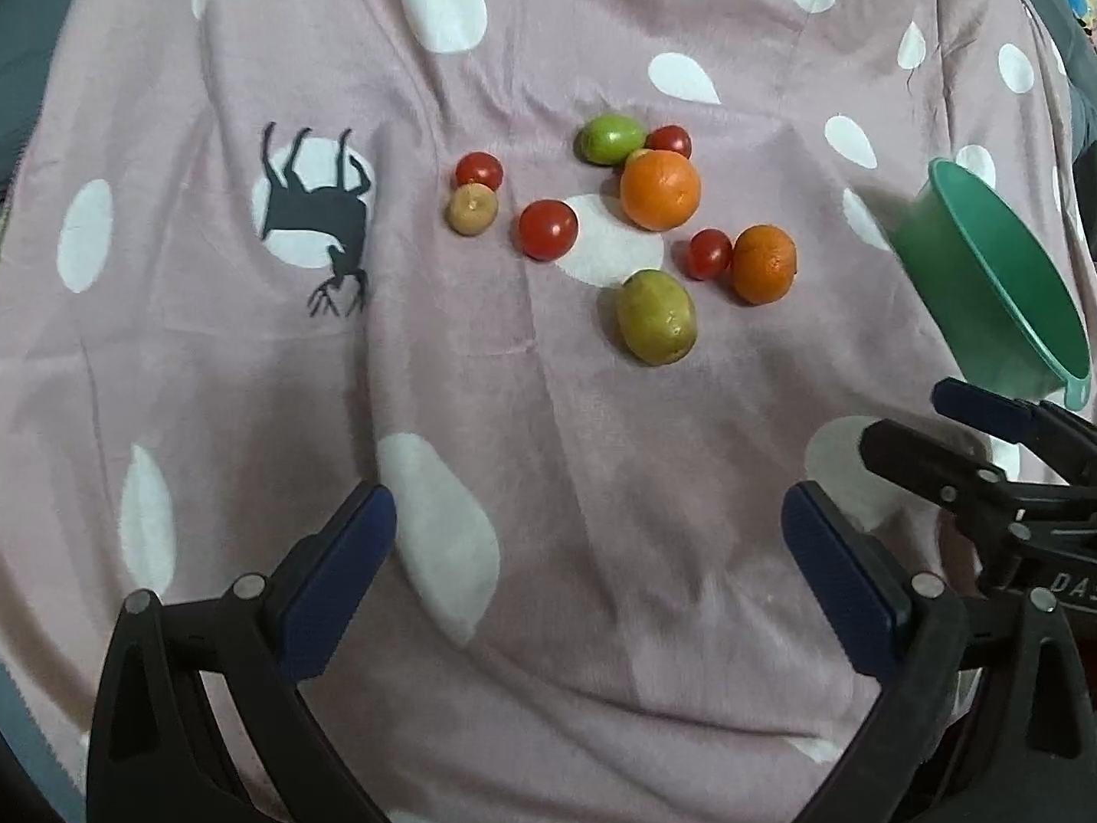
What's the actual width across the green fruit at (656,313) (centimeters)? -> About 3.3 centimeters.
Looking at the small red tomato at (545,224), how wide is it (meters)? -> About 0.029 meters.
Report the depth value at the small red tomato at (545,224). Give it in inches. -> About 8.6 inches.
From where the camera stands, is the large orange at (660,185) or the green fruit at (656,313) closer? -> The green fruit.
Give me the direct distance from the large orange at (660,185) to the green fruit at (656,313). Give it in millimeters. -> About 82 millimeters.
